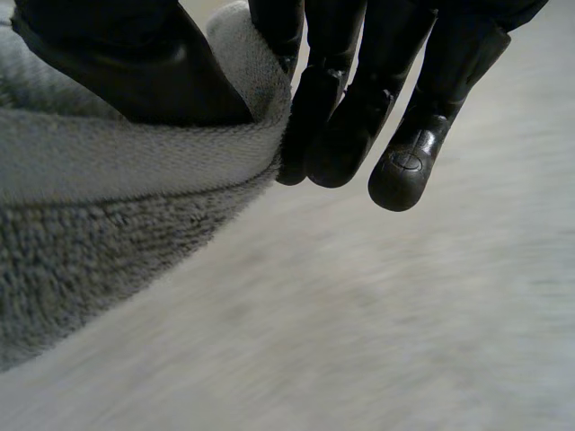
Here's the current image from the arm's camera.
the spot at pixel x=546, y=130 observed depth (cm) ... 72.1
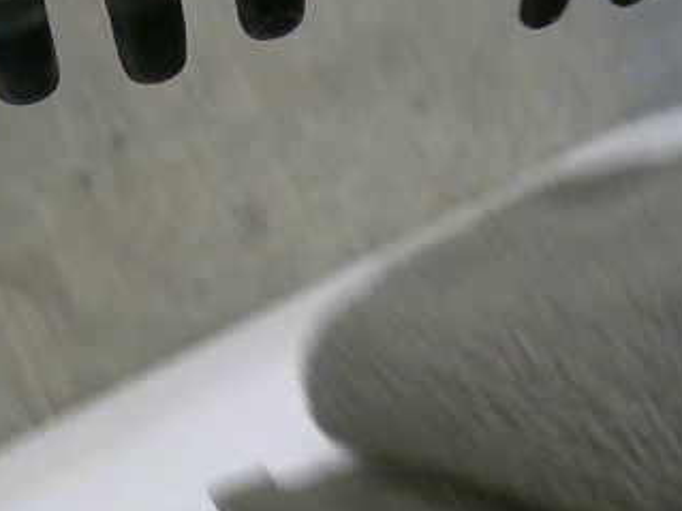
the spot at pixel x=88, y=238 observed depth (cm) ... 61.5
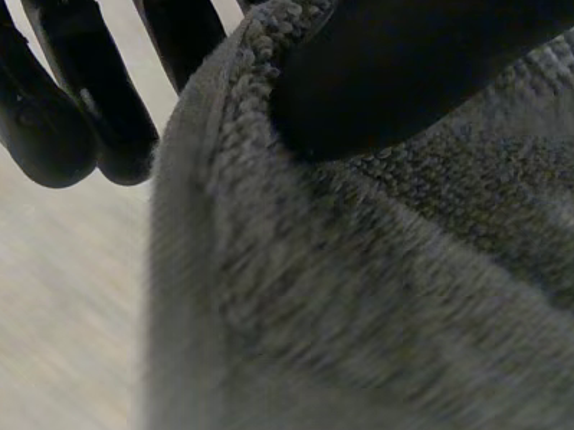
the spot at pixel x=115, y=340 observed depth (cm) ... 53.9
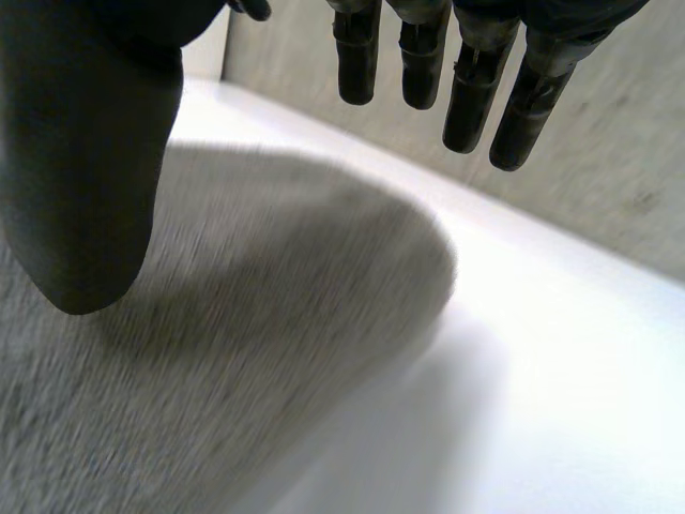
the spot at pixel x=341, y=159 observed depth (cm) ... 58.3
